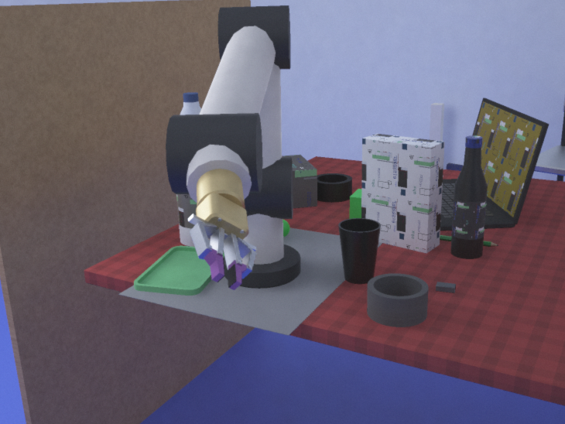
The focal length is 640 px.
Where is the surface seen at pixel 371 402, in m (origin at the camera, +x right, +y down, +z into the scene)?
(0.262, 0.559, 1.890)

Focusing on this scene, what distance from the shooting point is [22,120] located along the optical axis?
1.341m

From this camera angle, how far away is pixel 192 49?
1.804 meters

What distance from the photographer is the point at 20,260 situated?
138.4 centimetres

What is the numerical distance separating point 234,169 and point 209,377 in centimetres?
135.5

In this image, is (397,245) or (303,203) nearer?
(397,245)

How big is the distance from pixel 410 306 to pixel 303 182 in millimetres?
619

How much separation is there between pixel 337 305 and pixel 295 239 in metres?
0.314

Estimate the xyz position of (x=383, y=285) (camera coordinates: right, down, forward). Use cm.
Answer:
(16.6, 12.0, 105.8)

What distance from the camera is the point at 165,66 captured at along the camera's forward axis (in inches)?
67.43

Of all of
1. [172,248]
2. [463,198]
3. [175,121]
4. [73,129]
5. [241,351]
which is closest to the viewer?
[175,121]

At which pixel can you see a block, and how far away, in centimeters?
[446, 287], 109.9 centimeters

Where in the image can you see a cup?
[359,248]

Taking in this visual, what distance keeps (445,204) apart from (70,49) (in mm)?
928

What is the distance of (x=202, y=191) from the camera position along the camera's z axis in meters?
0.797

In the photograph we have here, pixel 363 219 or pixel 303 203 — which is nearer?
pixel 363 219

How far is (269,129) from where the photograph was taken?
3.625ft

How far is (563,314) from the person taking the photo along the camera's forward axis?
3.337 feet

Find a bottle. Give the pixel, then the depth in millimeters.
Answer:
[470, 203], 1201 millimeters

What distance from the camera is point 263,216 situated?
3.679 feet

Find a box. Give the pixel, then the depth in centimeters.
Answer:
[403,189], 126.1 centimeters
